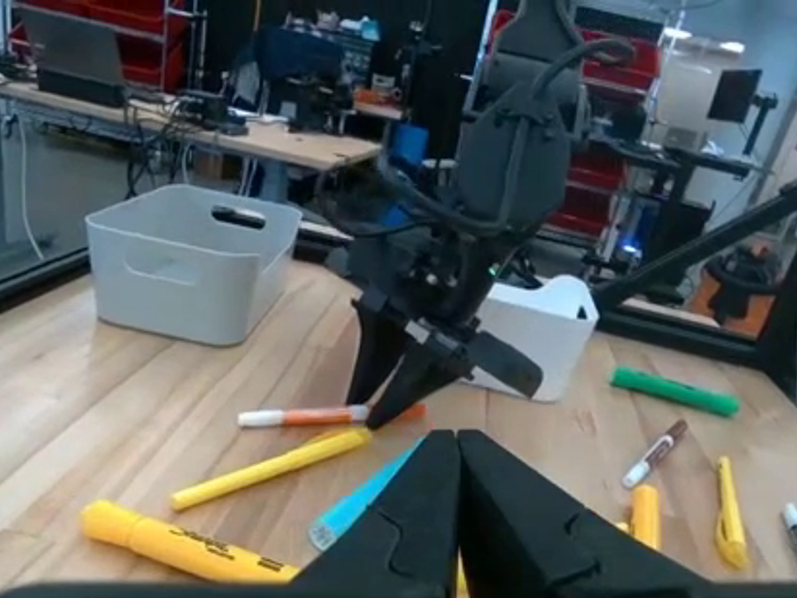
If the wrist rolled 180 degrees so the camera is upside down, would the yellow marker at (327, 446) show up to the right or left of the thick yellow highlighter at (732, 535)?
right
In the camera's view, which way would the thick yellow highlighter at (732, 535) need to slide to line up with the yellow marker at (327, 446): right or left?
left
